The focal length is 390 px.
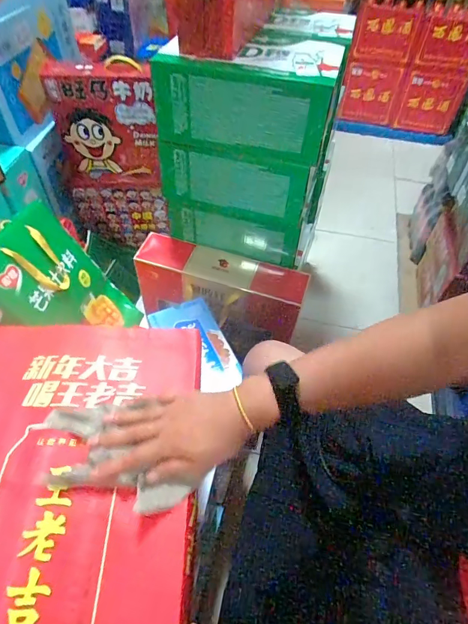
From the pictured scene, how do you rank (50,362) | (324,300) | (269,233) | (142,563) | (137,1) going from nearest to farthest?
(142,563), (50,362), (269,233), (324,300), (137,1)

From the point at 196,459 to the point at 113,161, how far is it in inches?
38.03

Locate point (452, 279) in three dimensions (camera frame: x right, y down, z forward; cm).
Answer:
(64.2, -9.6, 114.7)

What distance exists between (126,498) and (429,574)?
0.29 m

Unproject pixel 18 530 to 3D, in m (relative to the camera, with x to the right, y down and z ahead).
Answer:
(-0.215, 0.218, 0.389)

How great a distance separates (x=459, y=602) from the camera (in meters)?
0.32

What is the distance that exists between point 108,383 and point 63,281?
51.5 cm

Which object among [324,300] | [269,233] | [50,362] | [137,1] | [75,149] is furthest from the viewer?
[137,1]

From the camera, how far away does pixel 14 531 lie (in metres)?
0.39

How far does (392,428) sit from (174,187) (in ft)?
2.34

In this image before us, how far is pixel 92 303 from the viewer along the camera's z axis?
3.326 ft

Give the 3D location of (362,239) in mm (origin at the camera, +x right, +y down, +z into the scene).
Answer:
(519, -292, 1573)

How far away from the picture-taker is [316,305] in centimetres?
140.9

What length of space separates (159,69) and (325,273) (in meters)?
1.02

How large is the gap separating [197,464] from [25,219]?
0.77m

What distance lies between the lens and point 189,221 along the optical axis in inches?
38.62

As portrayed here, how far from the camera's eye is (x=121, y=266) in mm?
1212

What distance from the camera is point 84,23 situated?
6.068 feet

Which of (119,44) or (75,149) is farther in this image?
(119,44)

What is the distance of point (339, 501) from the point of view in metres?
0.39

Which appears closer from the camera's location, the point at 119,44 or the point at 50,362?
the point at 50,362

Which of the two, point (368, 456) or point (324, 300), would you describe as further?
point (324, 300)

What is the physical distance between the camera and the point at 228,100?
71.0 cm
